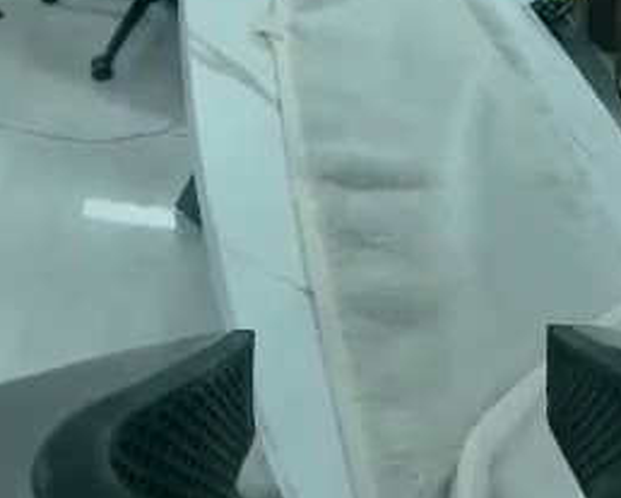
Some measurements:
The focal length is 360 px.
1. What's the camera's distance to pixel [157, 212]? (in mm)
898 mm from the camera.
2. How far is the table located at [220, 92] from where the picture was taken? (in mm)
162 mm.
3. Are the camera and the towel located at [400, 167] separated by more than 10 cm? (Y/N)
Y
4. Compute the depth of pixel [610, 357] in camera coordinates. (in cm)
6.3 cm from the camera.
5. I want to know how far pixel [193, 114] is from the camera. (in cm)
Pixel [193, 114] sits about 15.5 cm away.
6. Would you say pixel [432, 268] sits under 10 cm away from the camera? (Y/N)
N
